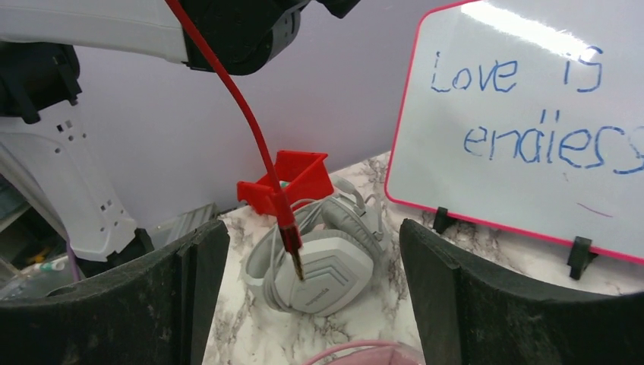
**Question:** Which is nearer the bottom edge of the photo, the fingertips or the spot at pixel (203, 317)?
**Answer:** The spot at pixel (203, 317) is closer to the bottom edge than the fingertips.

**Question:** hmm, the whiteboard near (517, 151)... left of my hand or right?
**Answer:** Right for the whiteboard near (517, 151).

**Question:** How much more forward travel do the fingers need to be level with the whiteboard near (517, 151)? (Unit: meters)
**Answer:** It's 0.193 m.

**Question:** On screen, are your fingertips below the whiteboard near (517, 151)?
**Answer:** Yes.

